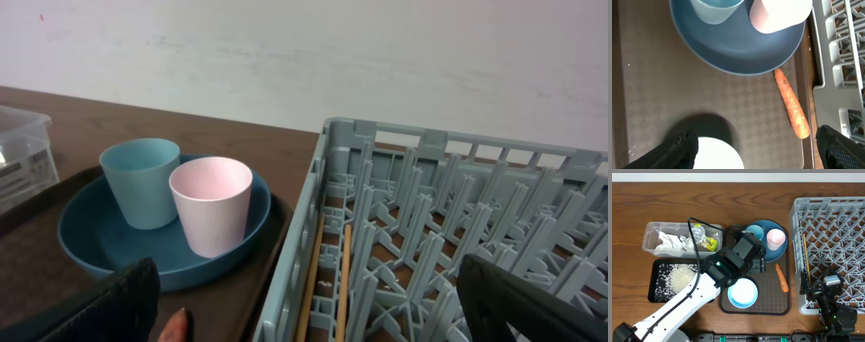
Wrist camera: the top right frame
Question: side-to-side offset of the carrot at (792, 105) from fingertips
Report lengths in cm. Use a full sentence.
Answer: The horizontal offset in the image from the tool tip to the carrot at (792, 105) is 6.3 centimetres right.

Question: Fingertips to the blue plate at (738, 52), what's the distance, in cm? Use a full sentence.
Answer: Distance from the claw tips to the blue plate at (738, 52) is estimated at 20.5 centimetres.

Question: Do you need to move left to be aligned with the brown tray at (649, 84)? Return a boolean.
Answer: true

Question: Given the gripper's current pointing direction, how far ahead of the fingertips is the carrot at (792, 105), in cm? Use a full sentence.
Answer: Projected onto the approach axis, the distance from the fingertips to the carrot at (792, 105) comes to 16.9 centimetres.

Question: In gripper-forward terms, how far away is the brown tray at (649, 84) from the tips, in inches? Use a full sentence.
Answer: The approach depth from the fingertips to the brown tray at (649, 84) is about 5.5 inches.

